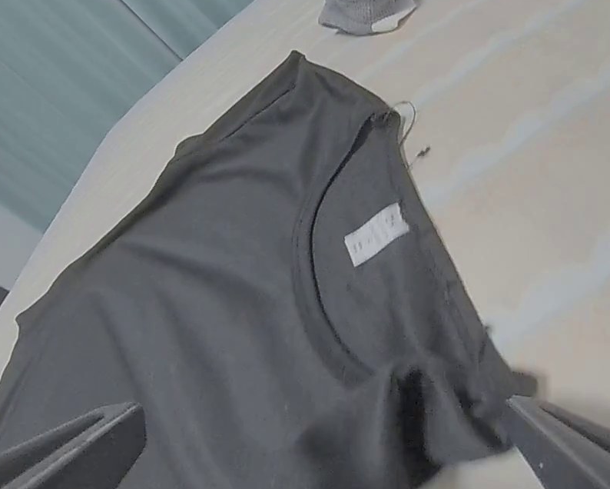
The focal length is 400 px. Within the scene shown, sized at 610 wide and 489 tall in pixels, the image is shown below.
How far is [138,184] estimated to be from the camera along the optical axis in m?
0.55

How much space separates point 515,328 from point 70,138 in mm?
2182

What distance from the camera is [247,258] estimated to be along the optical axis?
24.1 cm

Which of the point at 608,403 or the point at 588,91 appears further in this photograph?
the point at 588,91

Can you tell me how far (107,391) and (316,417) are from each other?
193mm

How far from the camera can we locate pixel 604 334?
0.340 feet

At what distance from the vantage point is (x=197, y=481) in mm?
168

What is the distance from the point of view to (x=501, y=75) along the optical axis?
0.641ft

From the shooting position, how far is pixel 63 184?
2.04 meters

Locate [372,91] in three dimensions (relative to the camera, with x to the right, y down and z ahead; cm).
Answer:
(4.9, -11.0, 27.4)

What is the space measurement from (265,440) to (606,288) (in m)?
0.14

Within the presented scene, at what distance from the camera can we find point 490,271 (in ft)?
0.47

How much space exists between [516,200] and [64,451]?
0.17 m

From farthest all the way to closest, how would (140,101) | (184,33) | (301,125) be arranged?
(184,33), (140,101), (301,125)

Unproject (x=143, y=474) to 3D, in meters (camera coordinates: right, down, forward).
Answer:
(-0.087, 0.125, 0.193)

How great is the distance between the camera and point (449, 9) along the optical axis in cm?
27.6

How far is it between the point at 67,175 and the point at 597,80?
2.36 m

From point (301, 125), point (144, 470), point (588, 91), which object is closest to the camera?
point (588, 91)

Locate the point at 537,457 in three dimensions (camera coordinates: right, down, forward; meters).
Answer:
(0.051, 0.048, 0.075)

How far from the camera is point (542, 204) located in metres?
0.14

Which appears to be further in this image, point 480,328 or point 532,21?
point 532,21

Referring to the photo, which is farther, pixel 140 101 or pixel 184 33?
pixel 184 33

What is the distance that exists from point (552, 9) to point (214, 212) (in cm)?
27.6
